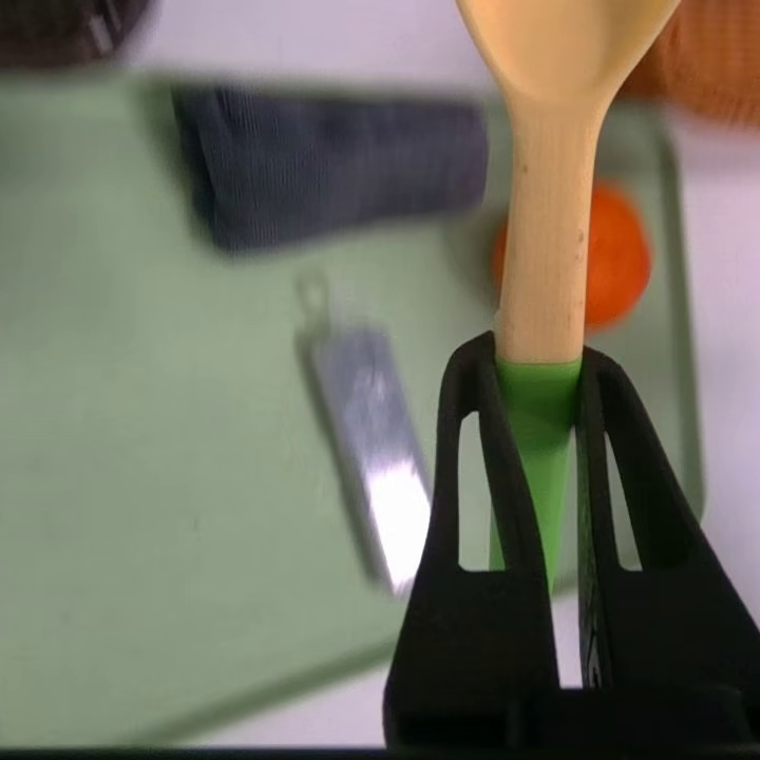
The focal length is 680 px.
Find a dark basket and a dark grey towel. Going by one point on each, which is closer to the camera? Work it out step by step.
Dark basket: pixel (19, 49), depth ≈ 17.0 cm
Dark grey towel: pixel (309, 165), depth ≈ 25.2 cm
Comparison: 17.0 < 25.2
Answer: dark basket
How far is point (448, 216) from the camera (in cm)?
34.0
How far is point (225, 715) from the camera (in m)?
0.292
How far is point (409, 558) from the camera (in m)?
0.324
